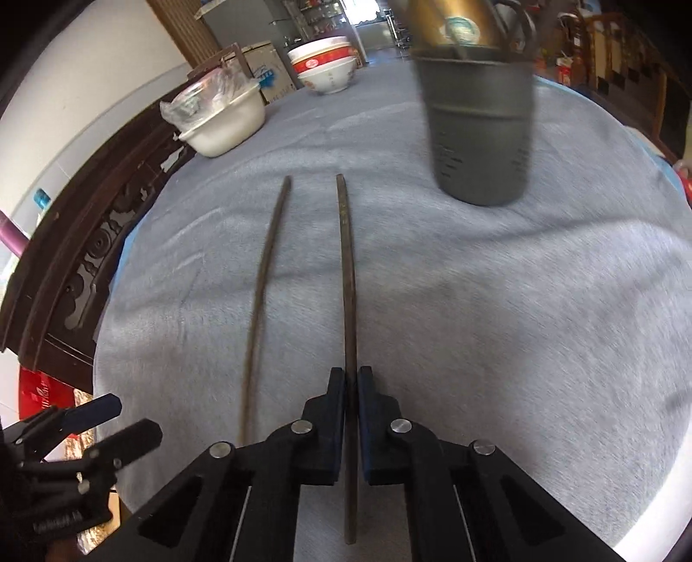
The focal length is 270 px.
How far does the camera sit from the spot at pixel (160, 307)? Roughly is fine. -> 0.21 m
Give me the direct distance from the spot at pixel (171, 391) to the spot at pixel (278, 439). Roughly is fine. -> 0.15 m
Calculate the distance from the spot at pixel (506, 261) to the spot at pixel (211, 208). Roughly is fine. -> 0.31 m
